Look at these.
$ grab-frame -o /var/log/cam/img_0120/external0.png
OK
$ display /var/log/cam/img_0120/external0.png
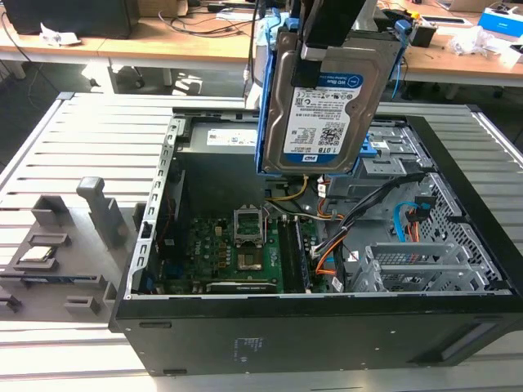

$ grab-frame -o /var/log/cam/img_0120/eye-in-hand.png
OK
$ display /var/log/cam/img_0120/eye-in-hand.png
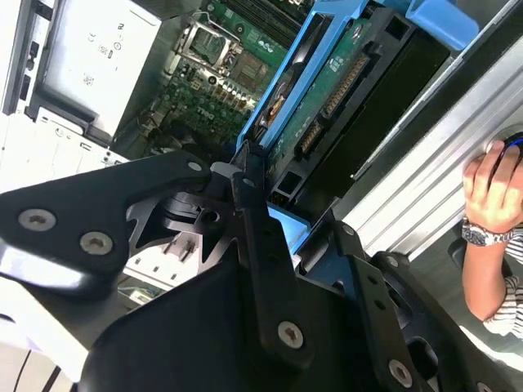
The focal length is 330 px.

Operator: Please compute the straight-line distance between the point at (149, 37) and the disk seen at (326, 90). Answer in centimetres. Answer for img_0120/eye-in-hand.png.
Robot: 23.2 cm
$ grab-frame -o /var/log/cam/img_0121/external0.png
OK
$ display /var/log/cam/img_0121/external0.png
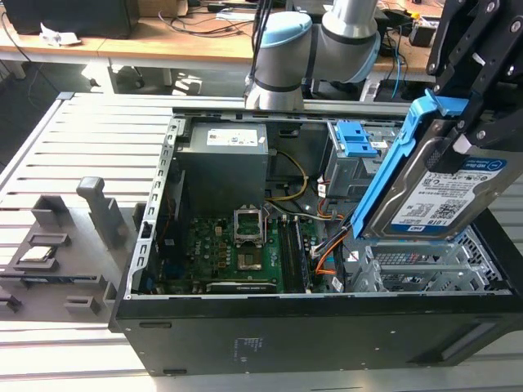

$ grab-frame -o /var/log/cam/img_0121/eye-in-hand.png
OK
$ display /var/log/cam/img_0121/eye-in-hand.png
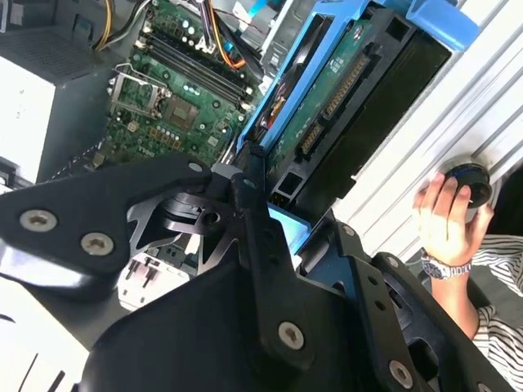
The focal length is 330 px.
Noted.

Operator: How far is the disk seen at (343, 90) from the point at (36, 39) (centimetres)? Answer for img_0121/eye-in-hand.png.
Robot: 38.7 cm
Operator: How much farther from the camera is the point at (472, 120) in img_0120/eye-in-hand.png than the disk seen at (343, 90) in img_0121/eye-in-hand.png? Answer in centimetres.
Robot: 37.1 cm
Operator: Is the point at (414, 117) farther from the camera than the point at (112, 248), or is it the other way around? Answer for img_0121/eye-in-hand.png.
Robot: The point at (414, 117)
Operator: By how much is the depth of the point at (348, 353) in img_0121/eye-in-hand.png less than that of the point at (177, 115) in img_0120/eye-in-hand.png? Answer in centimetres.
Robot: 39.5 cm
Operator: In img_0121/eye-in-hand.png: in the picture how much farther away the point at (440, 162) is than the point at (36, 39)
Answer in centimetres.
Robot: 12.7 cm
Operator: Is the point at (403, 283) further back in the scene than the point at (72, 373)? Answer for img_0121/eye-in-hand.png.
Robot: Yes
